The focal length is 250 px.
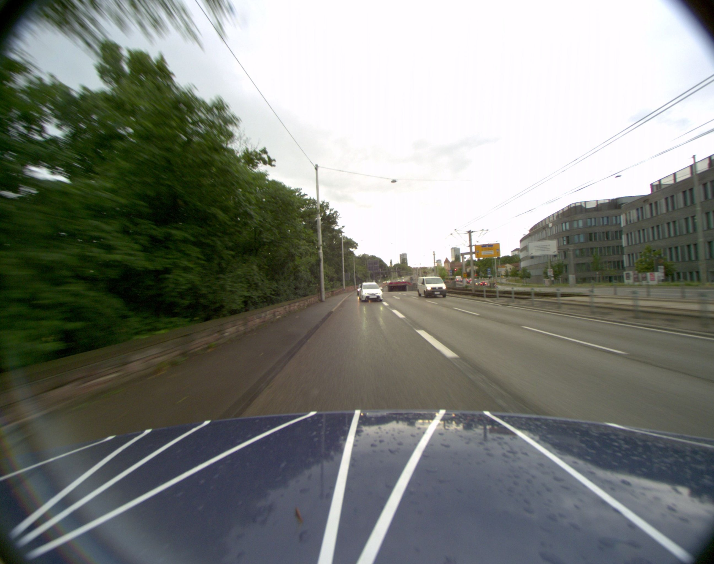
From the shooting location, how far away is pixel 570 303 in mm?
14515

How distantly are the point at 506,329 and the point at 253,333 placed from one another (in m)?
8.56

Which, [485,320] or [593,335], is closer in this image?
[593,335]

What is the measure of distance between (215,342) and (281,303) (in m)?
7.40

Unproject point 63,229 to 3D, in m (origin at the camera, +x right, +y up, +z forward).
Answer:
(-4.64, 0.87, 3.94)

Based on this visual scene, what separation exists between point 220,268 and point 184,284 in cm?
215

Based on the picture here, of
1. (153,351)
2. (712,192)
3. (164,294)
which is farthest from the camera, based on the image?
(712,192)

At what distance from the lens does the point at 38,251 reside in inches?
144

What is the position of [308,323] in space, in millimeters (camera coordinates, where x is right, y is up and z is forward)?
(-2050, -1582, 10198)

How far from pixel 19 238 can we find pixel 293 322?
26.8ft

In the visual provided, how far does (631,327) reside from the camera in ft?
26.2

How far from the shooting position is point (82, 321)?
4559 millimetres

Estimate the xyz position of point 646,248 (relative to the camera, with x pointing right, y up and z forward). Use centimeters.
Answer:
(4107, 514, 3573)

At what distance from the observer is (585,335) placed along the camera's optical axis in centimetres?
739

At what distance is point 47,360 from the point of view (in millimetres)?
3195

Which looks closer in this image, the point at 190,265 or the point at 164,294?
the point at 164,294

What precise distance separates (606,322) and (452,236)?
77.6ft

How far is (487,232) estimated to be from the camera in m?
29.8

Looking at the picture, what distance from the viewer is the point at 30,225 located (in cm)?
337

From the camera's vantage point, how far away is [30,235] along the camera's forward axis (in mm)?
3227

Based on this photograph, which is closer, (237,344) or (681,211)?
(237,344)

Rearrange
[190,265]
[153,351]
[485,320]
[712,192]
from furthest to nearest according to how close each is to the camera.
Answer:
[712,192]
[485,320]
[190,265]
[153,351]

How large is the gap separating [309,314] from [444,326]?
7.05 meters
